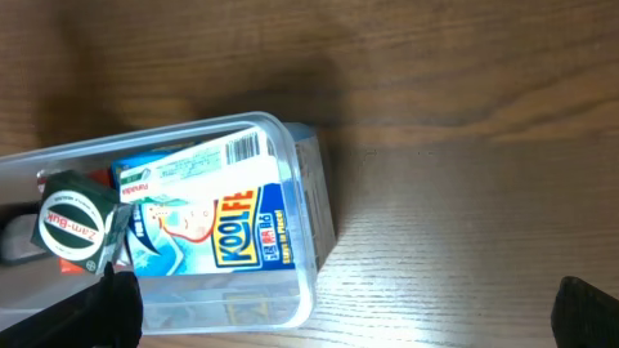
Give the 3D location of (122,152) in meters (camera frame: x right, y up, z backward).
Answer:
(-0.148, 0.017, -0.347)

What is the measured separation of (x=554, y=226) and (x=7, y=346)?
314 millimetres

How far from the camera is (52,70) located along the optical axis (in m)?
0.405

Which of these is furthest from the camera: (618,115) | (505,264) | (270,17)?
(270,17)

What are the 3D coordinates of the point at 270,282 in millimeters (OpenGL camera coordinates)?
(-29, -83, -330)

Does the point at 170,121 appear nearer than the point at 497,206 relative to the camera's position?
No

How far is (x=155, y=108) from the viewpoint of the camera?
0.377 meters

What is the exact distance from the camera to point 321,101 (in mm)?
328

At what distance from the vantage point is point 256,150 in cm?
25.7

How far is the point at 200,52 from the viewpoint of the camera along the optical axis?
35.3 cm

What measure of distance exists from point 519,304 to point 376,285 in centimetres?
11.0

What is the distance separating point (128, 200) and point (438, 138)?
0.226 meters

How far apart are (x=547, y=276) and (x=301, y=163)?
0.200 metres

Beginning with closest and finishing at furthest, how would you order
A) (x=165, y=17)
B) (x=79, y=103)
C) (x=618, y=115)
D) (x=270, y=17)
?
(x=618, y=115), (x=270, y=17), (x=165, y=17), (x=79, y=103)

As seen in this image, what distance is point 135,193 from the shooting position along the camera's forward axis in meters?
0.300

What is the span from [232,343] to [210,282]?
0.080 metres

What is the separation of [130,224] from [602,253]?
36.7cm

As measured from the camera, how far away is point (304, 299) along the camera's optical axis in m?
0.258

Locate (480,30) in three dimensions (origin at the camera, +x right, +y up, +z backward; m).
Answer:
(0.121, 0.102, -0.281)

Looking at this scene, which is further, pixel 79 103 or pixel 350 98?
pixel 79 103

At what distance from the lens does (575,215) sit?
0.928ft

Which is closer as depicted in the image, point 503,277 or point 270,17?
point 503,277

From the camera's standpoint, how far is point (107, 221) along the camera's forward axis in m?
0.337
